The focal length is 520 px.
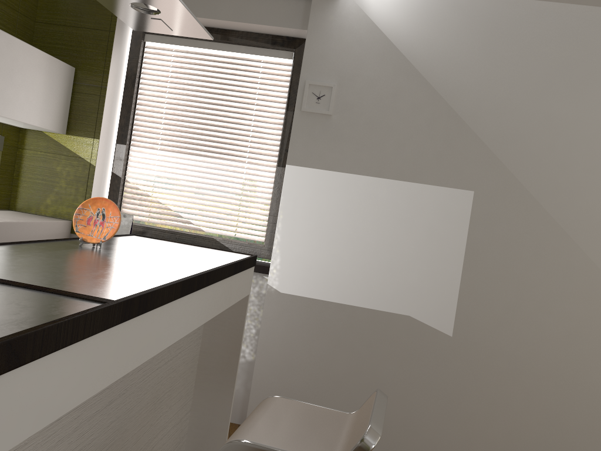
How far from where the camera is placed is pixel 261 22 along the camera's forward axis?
322 centimetres

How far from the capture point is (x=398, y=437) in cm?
303

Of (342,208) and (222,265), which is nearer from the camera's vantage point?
(222,265)

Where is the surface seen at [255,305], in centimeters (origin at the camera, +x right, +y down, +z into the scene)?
(-28, 50, 325)

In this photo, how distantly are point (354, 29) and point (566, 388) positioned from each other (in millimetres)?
2370

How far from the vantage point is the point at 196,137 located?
11.4 ft

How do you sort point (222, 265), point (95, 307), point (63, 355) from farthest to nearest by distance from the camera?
point (222, 265)
point (95, 307)
point (63, 355)

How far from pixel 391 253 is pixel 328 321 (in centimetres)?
54

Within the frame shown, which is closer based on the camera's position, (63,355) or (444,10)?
(63,355)

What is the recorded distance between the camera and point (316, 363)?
10.1 feet

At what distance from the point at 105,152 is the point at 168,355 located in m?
1.81

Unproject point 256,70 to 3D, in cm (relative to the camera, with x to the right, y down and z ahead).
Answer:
(-29, -102, 343)

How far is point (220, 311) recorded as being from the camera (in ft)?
6.79

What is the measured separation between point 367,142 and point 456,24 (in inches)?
32.6

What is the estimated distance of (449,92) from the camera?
2972 mm

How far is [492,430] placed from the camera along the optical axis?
117 inches

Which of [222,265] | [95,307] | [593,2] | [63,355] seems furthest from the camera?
[593,2]

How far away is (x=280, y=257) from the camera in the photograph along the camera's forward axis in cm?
311

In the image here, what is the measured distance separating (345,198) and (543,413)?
164 centimetres

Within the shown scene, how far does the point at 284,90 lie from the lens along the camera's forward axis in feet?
11.2

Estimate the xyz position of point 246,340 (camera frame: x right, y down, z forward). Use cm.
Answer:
(-34, 72, 325)

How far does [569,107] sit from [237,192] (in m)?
2.03

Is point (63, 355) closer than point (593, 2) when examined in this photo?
Yes
